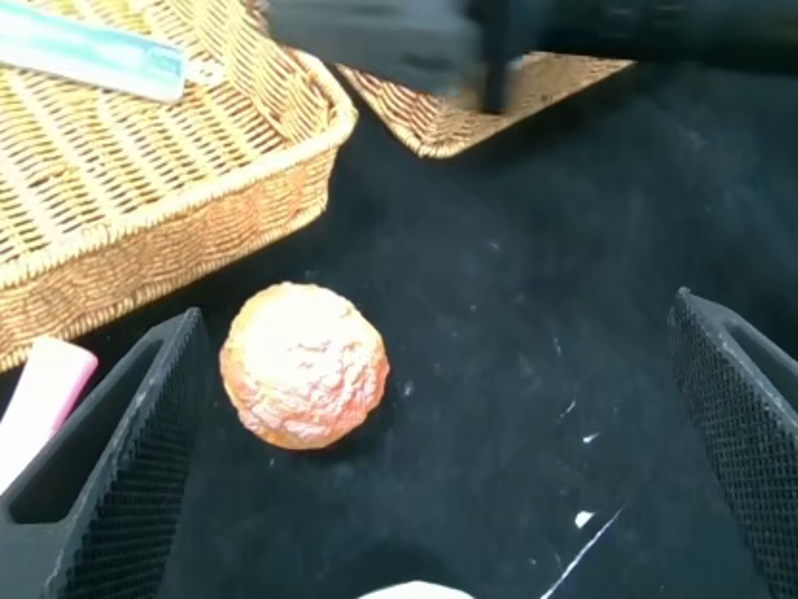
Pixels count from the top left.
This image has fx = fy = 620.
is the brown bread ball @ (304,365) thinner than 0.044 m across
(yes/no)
no
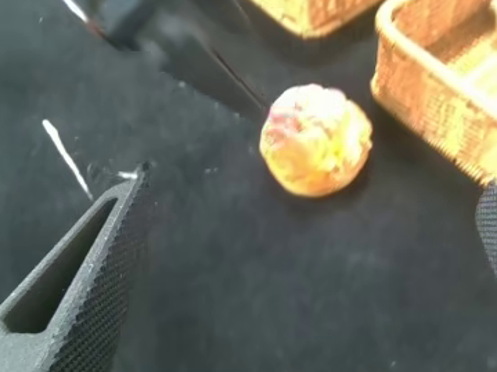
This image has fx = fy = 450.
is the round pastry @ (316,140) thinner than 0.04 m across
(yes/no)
no
